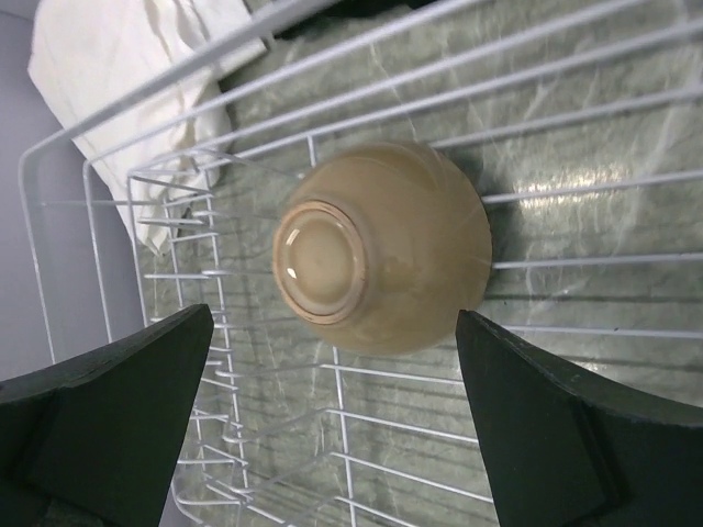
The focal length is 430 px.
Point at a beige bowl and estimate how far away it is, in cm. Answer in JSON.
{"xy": [381, 240], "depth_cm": 16.9}
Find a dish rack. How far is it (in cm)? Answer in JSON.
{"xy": [565, 103], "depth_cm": 19.3}
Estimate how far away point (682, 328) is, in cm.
17.8
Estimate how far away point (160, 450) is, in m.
0.113
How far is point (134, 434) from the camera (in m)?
0.099
